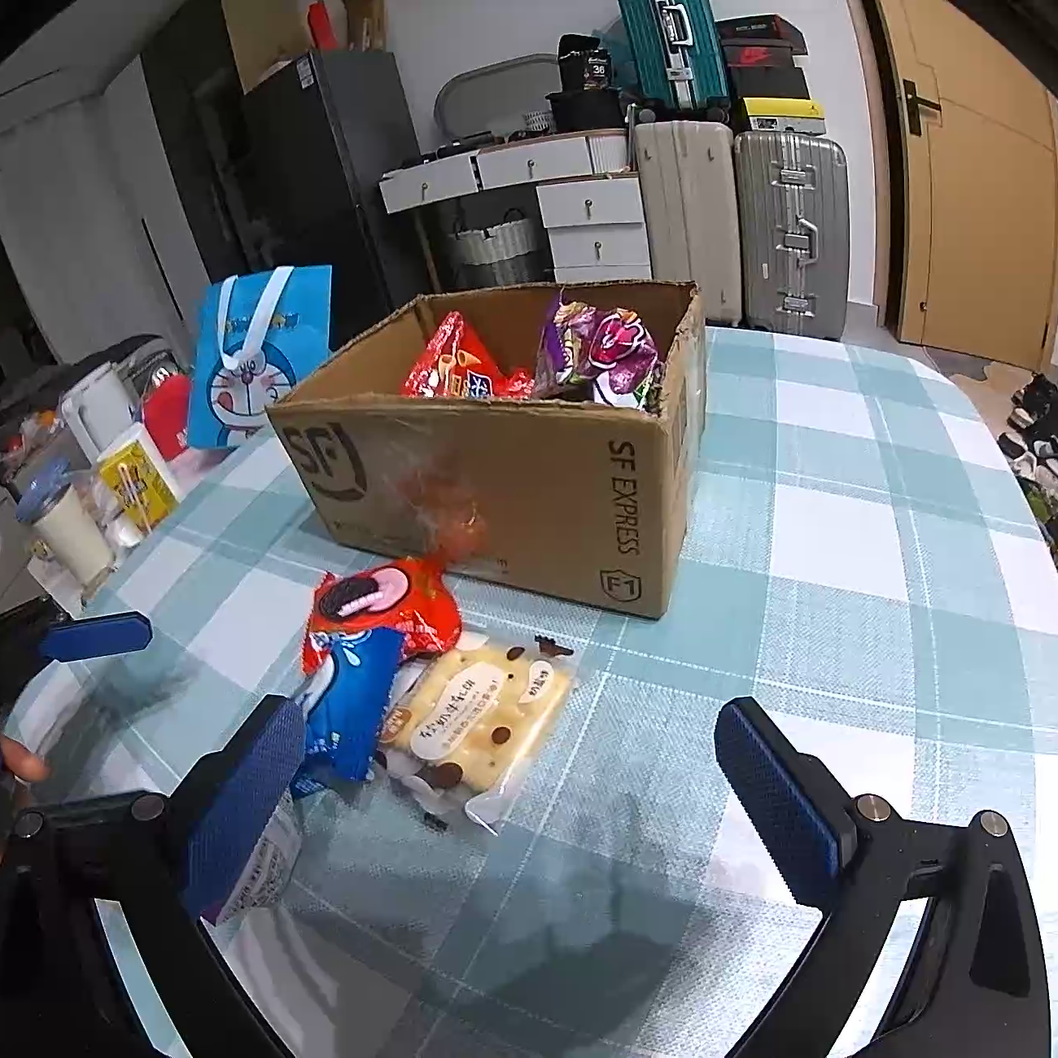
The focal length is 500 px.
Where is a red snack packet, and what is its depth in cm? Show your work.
Pixel: (403, 596)
Edges: (306, 627), (454, 599)
Size in pixels = sqrt((454 - 306)**2 + (627 - 599)**2) = 151 px
Physical size ~ 7.5 cm
Distance from the camera = focal length * physical size / size in pixels = 500 * 7.5 / 151 = 24.8 cm
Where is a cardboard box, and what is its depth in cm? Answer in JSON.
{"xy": [579, 494], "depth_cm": 19.3}
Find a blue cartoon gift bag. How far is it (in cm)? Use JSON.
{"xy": [263, 336], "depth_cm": 57.6}
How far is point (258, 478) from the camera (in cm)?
43.3
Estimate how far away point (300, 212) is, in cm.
197.7
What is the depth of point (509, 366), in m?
0.350
